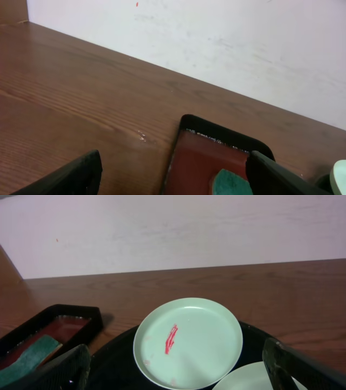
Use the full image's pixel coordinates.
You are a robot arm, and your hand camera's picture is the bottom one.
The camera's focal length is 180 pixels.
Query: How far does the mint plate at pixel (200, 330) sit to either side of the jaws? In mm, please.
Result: 51 mm to the right, roughly.
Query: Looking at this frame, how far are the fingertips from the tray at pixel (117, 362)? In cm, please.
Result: Close to 24.9 cm.
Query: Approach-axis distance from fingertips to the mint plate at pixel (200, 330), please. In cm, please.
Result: 19.0 cm ahead.
